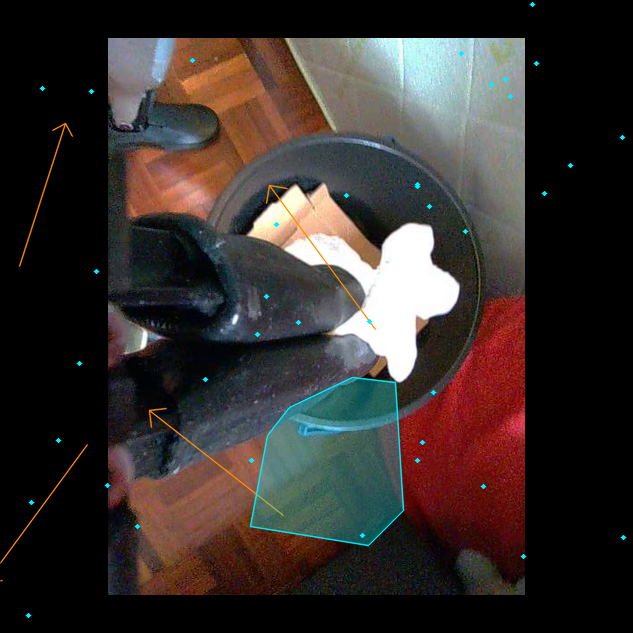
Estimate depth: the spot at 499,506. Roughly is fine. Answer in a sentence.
The camera is separated from the spot at 499,506 by 37 centimeters.

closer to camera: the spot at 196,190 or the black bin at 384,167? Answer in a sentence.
Of the black bin at 384,167 and the spot at 196,190, the one nearer the lens is the black bin at 384,167.

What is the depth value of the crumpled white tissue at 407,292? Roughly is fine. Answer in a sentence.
The z-distance from the camera to the crumpled white tissue at 407,292 is 10 centimeters.

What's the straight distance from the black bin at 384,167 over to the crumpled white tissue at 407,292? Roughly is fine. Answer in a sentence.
A string stretched from the black bin at 384,167 to the crumpled white tissue at 407,292 would measure 32 centimeters.

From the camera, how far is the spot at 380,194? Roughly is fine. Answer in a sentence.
The range from the camera to the spot at 380,194 is 42 centimeters.

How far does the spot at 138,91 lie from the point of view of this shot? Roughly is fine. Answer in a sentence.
The estimated depth of the spot at 138,91 from the camera is 47 centimeters.

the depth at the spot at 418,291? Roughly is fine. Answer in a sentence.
The distance between the lens and the spot at 418,291 is 11 centimeters.

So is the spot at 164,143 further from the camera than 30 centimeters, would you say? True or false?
true

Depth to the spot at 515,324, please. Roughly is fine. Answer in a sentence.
By my estimate, the spot at 515,324 is 33 centimeters from the camera.

